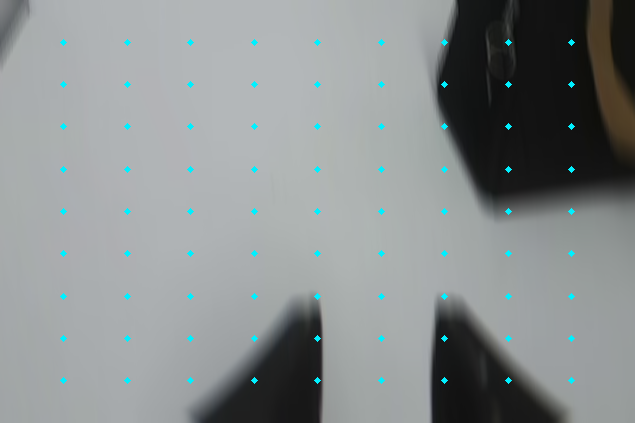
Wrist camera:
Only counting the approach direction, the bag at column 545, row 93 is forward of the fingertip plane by 27.0 cm.
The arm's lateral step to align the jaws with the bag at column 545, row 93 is 11.0 cm right.
